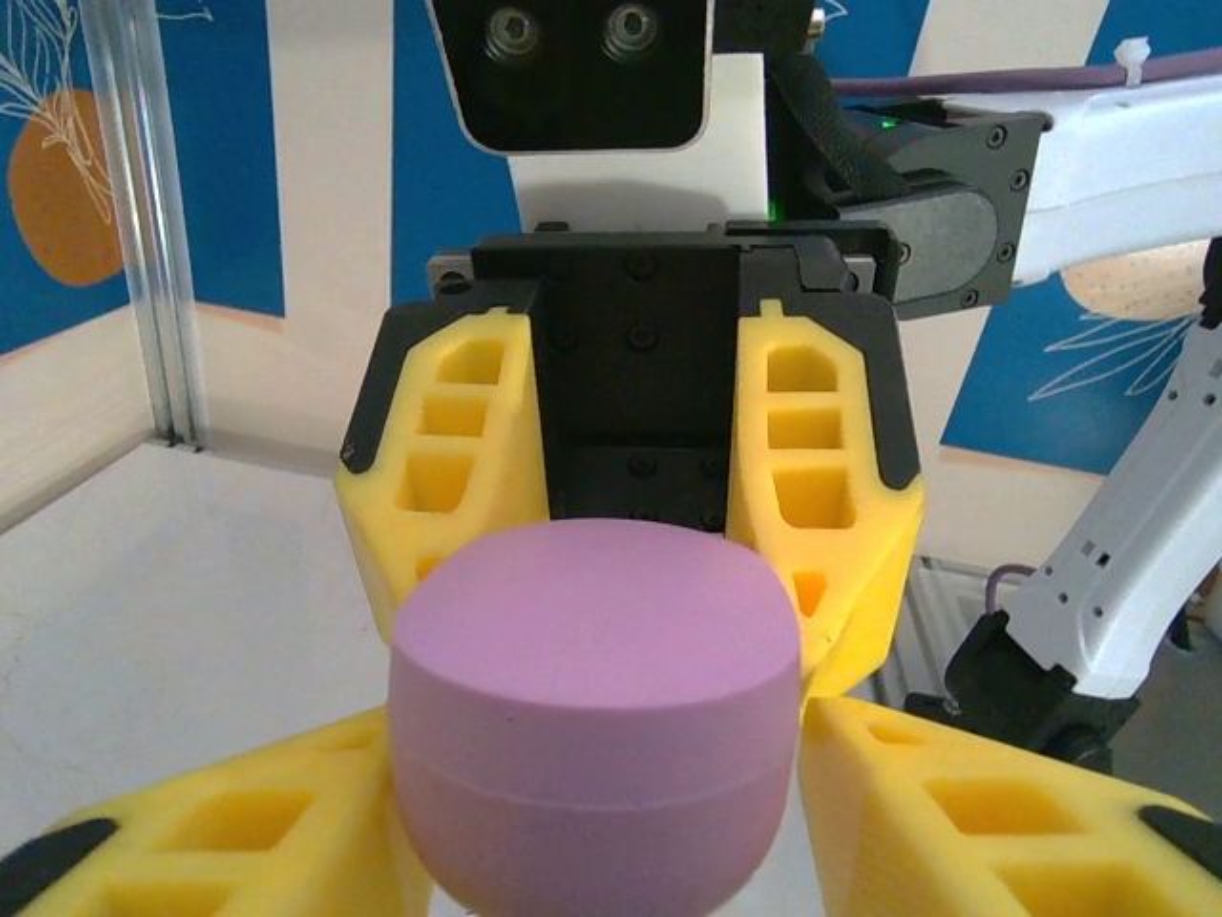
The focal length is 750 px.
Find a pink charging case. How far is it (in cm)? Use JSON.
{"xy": [592, 707], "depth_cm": 6.0}
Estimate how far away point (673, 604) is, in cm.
7.6
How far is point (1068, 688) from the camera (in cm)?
38.3
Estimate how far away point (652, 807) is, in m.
0.063
